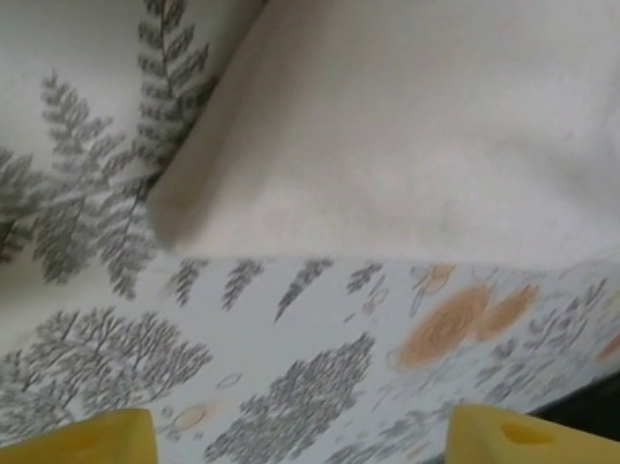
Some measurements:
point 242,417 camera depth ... 17.4 centimetres
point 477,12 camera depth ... 10.8 centimetres
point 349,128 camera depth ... 10.8 centimetres
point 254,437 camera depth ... 18.7 centimetres
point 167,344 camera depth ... 13.0 centimetres
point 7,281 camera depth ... 9.5 centimetres
